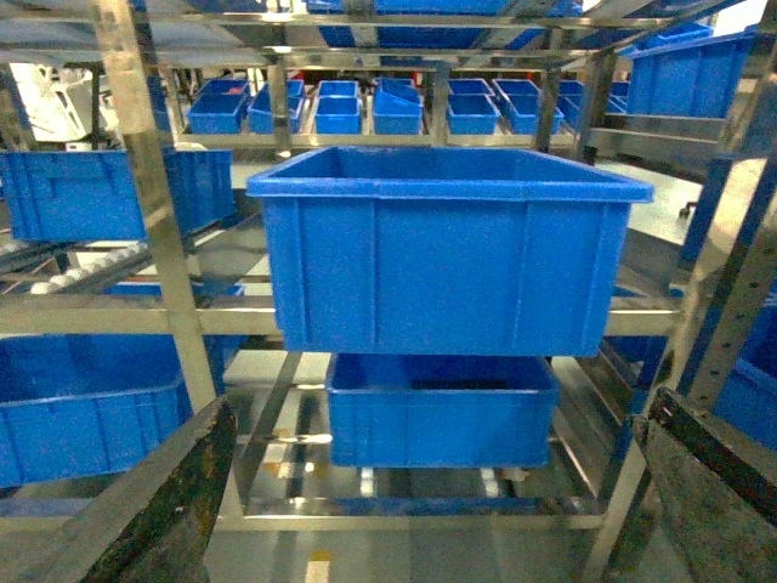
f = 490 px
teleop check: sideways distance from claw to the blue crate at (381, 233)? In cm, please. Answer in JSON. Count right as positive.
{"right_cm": -2.3}
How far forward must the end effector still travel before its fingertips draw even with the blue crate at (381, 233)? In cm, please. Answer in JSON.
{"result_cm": 32.8}
